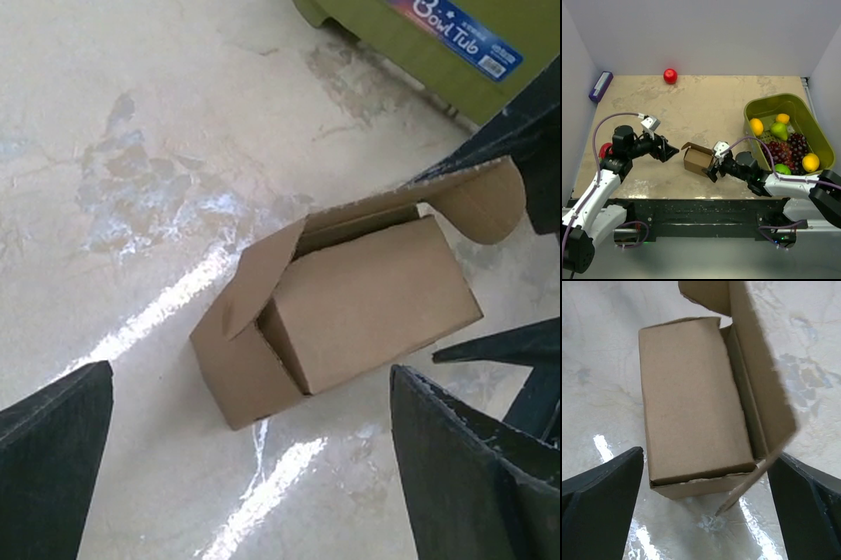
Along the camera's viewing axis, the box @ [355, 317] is 24cm out.
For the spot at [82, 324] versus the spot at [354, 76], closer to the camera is the spot at [82, 324].
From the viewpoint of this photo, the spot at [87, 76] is 36cm away.
